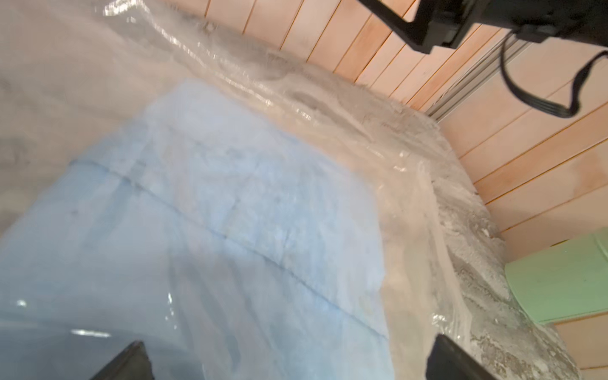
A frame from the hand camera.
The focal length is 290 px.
more distant of pixel [544, 271] / pixel [32, 46]: pixel [544, 271]
farther target (pixel [104, 37], pixel [52, 88]): pixel [104, 37]
pixel [564, 275] z distance from camera (cm): 45.5
